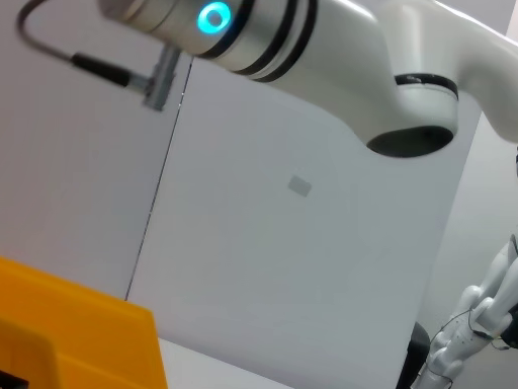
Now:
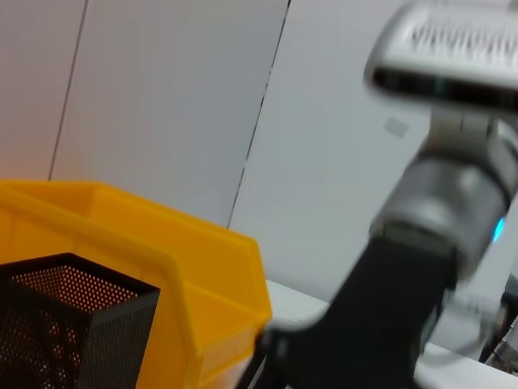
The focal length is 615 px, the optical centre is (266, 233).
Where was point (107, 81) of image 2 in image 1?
out of view
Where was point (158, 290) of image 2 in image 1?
[27, 383]
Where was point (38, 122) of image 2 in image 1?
out of view
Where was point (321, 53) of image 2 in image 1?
[225, 111]
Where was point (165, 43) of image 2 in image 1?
[57, 100]
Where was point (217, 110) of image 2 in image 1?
[116, 168]
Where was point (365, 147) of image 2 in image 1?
[271, 206]
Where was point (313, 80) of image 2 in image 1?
[217, 138]
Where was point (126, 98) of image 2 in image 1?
[12, 158]
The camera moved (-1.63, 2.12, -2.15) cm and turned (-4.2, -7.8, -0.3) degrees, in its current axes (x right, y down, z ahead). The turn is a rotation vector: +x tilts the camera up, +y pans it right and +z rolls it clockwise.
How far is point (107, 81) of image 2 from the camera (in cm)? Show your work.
Match in image 1: out of view, so can't triangulate
Depth ≈ 58.7 cm
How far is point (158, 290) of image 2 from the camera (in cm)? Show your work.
Match in image 1: (27, 383)
Lens distortion: small
With the camera's turn undone = (27, 383) rotated by (4.2, 7.8, 0.3) degrees = (121, 330)
Shift in y = 330 - 290 = 40 px
Pixels from centre = 330 - 233 = 97 px
Depth = (focal length * move down - pixels from centre * move ahead) / shift = (615 * 2.12 - 97 * (-2.15)) / 40 = (1303.8 - (-208.55)) / 40 = 1512.35 / 40 = 37.8 cm
